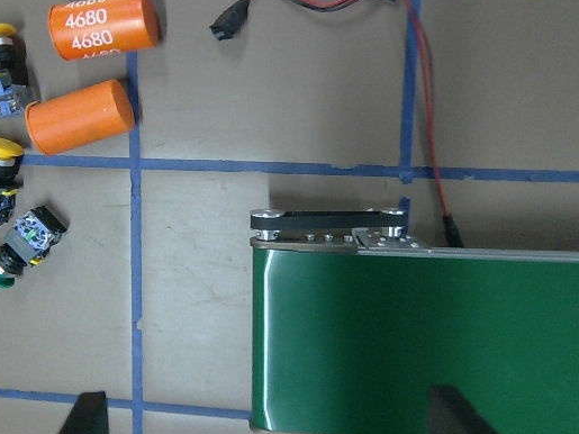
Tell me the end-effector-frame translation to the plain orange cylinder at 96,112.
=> Left by 12 centimeters, up by 11 centimeters and forward by 29 centimeters.
